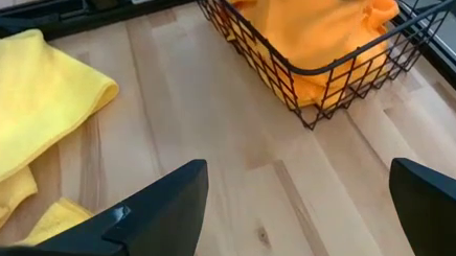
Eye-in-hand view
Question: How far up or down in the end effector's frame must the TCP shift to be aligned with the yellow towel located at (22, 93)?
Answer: down: 51 mm

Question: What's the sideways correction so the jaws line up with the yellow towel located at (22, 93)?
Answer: left: 297 mm

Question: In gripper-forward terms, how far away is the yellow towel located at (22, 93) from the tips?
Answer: 272 mm

